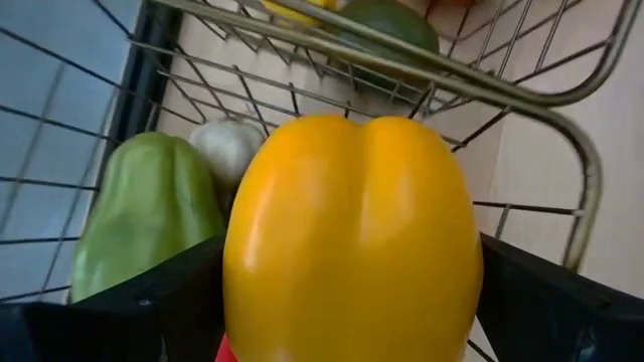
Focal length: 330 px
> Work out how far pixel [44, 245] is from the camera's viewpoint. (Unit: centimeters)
23.4 cm.
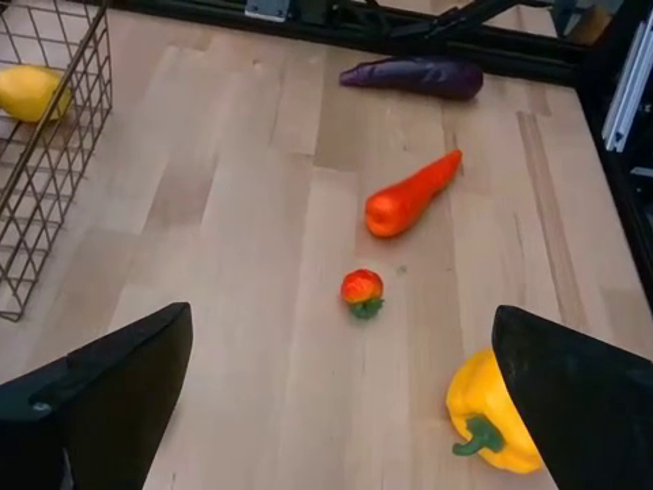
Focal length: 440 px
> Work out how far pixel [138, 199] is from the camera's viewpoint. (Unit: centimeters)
39.2 cm.
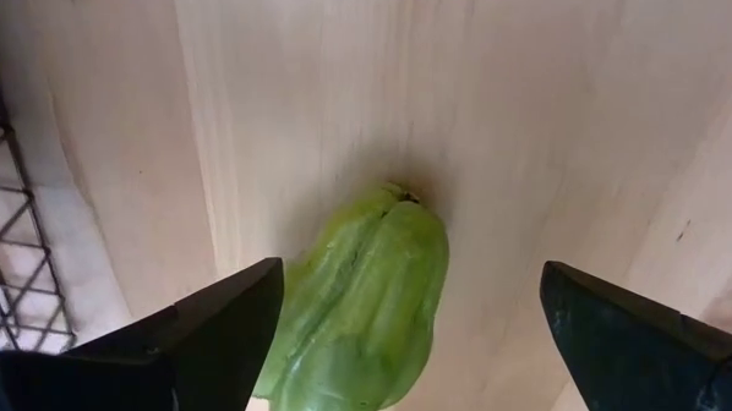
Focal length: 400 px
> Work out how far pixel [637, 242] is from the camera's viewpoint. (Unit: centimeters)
16.8 cm.
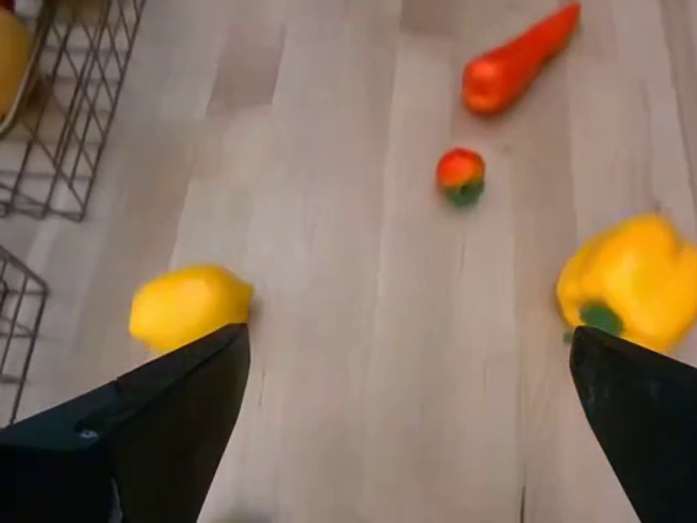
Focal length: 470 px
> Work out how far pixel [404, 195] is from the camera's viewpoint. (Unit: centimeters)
34.2 cm.
